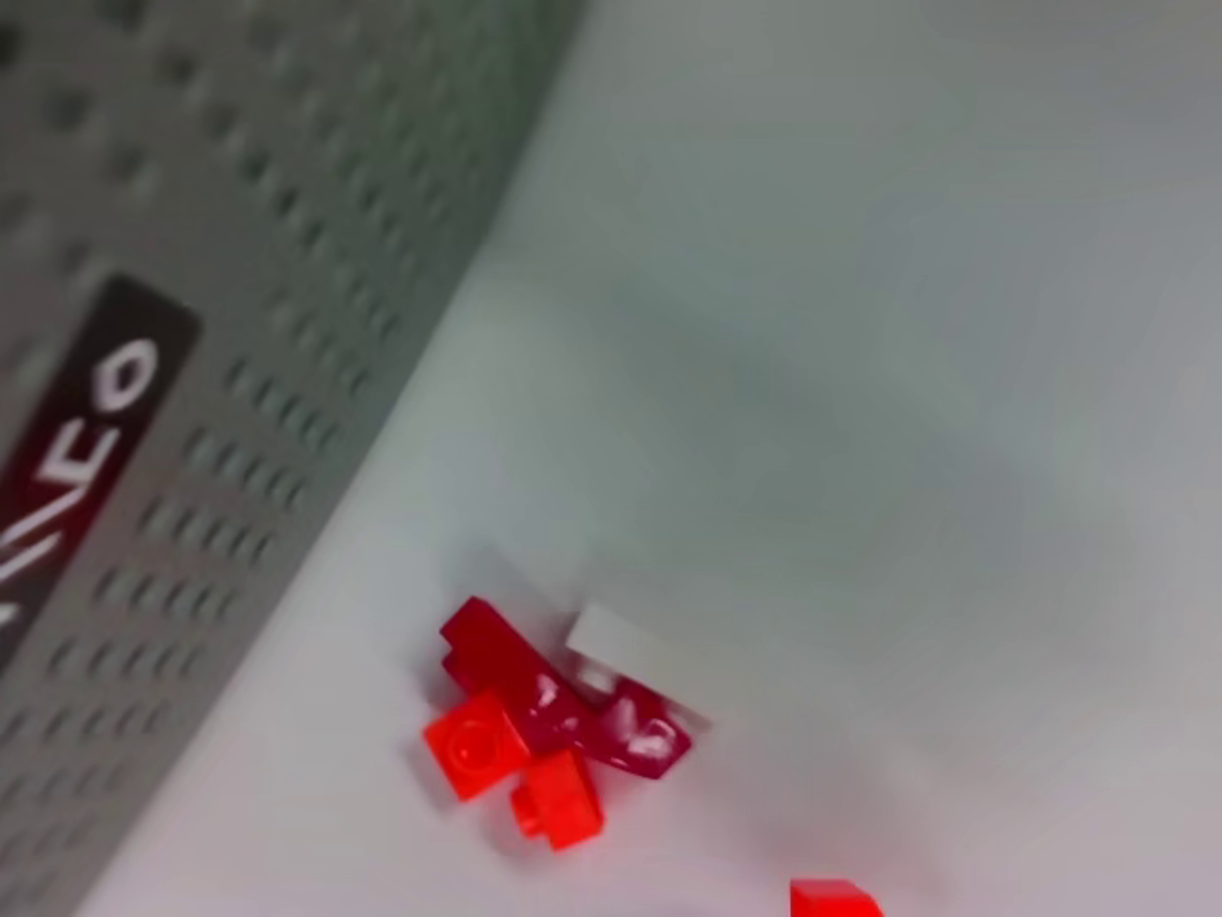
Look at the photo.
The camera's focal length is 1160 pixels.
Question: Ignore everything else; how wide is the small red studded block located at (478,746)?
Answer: ~1.4 cm

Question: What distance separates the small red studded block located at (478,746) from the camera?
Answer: ~20.9 cm

